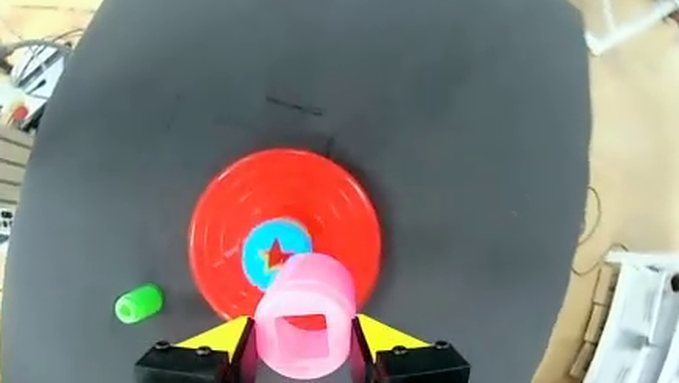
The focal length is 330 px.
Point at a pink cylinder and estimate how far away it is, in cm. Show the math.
Position in the image: (312, 285)
Opposite edges: (255, 316), (353, 316)
Span in pixels = 353 - 255 = 98 px
Real span: about 3.4 cm
Distance = focal length * real span / span in pixels = 330 * 3.4 / 98 = 11.4 cm
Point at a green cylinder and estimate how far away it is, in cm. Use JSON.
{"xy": [139, 304], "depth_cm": 24.7}
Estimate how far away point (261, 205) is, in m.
0.279
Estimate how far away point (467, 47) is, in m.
0.316
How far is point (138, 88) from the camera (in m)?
0.305
